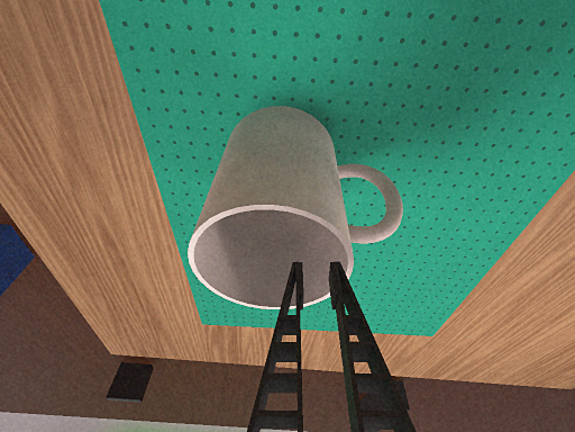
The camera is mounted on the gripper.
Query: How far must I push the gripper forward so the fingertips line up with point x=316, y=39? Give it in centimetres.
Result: About 12.1 cm.
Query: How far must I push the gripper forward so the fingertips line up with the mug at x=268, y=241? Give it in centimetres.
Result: About 6.9 cm.
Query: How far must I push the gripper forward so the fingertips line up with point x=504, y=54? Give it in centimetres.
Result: About 11.9 cm.
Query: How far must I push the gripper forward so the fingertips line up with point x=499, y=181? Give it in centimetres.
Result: About 12.0 cm.
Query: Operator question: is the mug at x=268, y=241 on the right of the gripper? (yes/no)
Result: No
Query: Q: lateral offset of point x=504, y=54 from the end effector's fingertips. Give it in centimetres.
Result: Roughly 12.4 cm to the right for point x=504, y=54.
